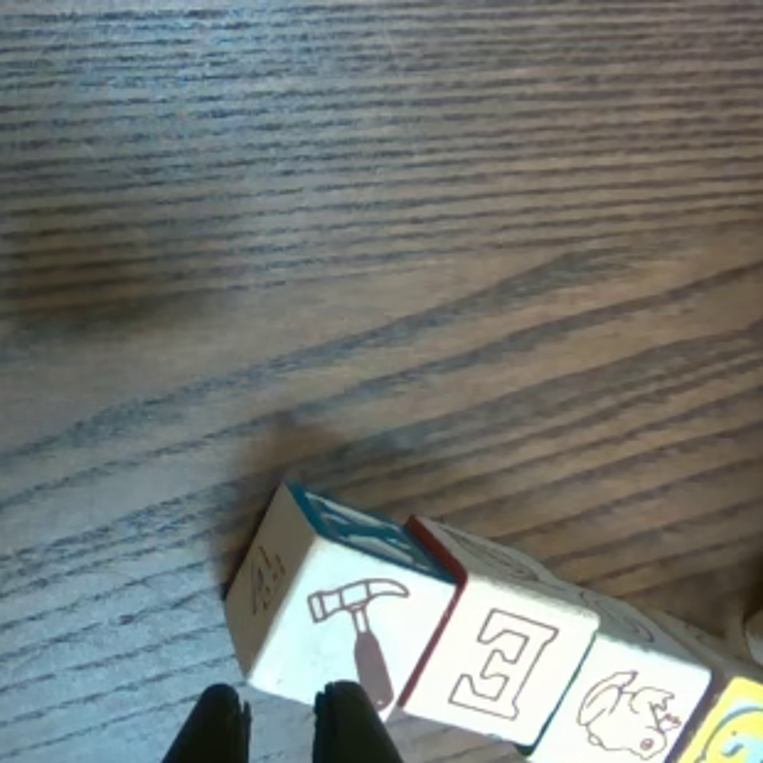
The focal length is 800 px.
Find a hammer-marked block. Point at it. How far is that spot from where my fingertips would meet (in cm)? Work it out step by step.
Where the fingertips would meet: pixel (259, 727), depth ≈ 9.5 cm
Hammer-marked block: pixel (340, 594), depth ≈ 13.6 cm
Ahead = object depth − fingertip depth = 13.6 − 9.5 = 4.1 cm
Right of the fingertips ≈ 1.3 cm
Down from the fingertips ≈ -0.8 cm
Total distance = √(ahead² + right² + down²) = √(4.1² + 1.3² + (-0.8)²) = 4.4 cm
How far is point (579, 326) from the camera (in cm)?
16.3
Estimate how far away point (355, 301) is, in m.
0.153
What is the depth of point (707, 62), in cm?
15.2
